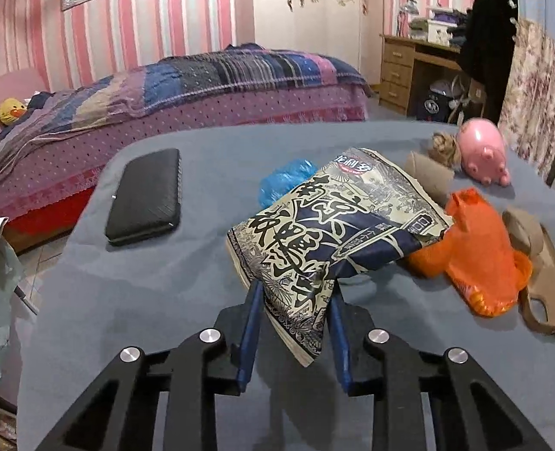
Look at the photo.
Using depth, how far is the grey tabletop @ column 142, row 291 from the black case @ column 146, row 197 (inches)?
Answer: About 4.4 in, straight-line.
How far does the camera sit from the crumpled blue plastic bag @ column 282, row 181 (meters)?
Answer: It's roughly 0.213 m from the lens.
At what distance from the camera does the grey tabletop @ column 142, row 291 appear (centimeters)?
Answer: It's roughly 18.4 cm from the lens.
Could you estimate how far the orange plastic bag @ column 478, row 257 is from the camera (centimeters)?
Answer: Maybe 17.2 cm.
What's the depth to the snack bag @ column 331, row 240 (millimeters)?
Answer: It's roughly 119 mm from the lens.
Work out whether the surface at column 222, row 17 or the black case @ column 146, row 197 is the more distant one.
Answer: the surface at column 222, row 17
